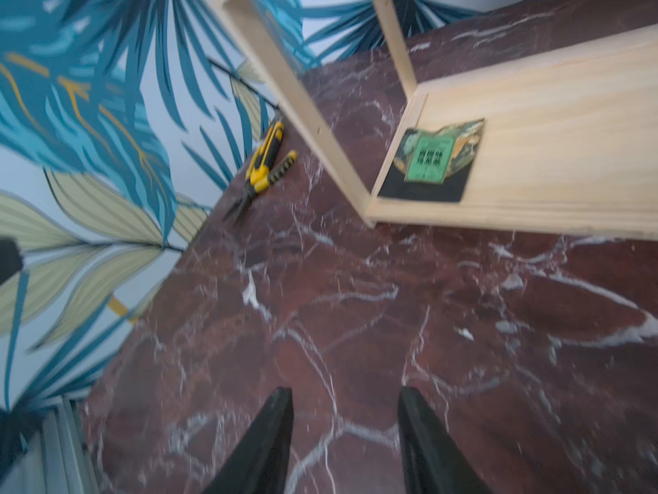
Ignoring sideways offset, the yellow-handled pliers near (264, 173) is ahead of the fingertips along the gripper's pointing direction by 39.1 centimeters.
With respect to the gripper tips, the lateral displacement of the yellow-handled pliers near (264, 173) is 13.4 centimeters left.
